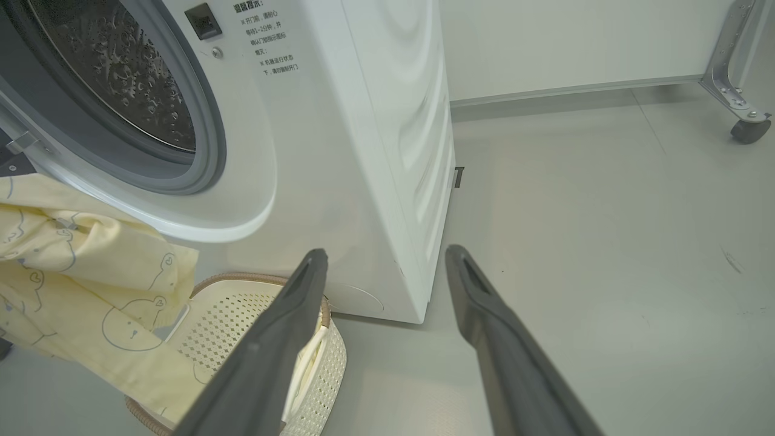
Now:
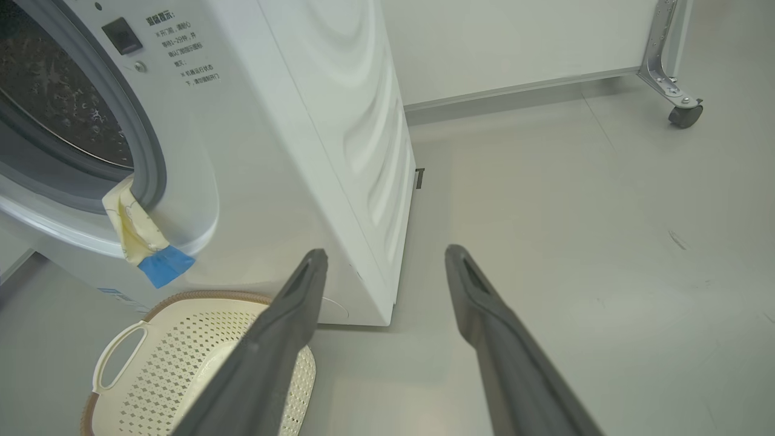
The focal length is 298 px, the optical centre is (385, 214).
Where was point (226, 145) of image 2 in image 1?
[292, 135]
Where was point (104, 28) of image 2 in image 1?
[186, 12]
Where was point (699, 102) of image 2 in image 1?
[767, 116]
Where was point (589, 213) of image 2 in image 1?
[638, 227]
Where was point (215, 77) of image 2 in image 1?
[294, 68]
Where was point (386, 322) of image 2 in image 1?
[420, 320]
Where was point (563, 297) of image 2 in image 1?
[606, 312]
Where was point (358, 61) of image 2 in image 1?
[416, 55]
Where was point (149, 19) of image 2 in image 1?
[236, 6]
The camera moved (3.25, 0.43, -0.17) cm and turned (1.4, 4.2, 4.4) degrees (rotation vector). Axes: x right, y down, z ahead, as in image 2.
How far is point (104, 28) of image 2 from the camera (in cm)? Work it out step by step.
Same point in image 1: (186, 12)
Lens distortion: too large to triangulate
Estimated depth ≈ 19.7 cm
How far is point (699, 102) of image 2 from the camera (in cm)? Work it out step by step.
Same point in image 1: (767, 116)
Lens distortion: too large to triangulate
Estimated depth ≈ 59.8 cm
